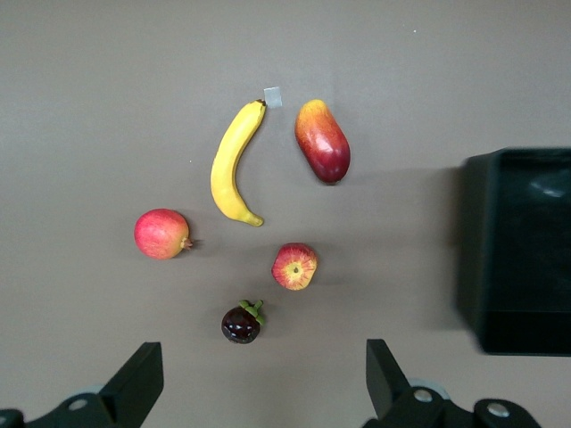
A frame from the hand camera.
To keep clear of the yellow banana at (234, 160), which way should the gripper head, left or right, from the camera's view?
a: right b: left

a

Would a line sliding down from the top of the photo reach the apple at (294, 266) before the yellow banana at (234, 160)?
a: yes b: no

b

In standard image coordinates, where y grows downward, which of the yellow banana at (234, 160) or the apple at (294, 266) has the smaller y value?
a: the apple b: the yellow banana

b

